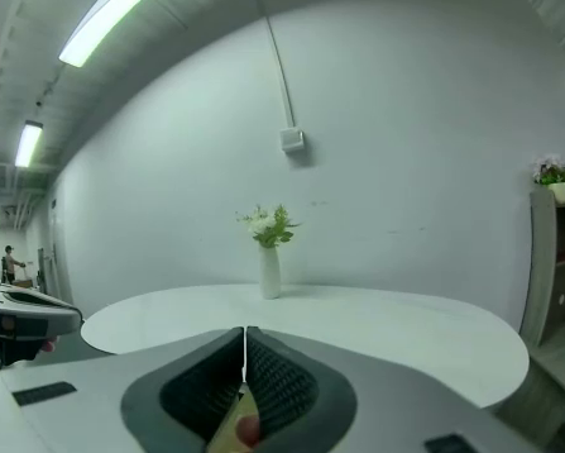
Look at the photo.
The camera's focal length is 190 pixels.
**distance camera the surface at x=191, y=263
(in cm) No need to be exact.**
91

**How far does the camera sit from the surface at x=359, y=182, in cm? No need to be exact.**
67

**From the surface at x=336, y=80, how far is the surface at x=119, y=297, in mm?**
2022

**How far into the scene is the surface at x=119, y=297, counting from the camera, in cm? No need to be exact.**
117

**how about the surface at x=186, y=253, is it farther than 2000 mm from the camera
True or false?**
false

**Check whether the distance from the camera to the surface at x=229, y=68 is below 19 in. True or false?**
false

